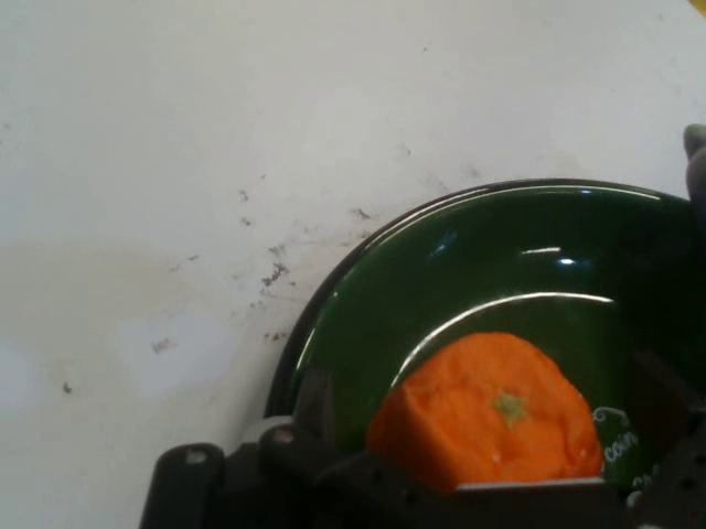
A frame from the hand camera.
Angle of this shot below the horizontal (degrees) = 50
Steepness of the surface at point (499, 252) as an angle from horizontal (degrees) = 51
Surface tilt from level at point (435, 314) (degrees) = 33
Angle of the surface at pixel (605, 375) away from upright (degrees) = 87
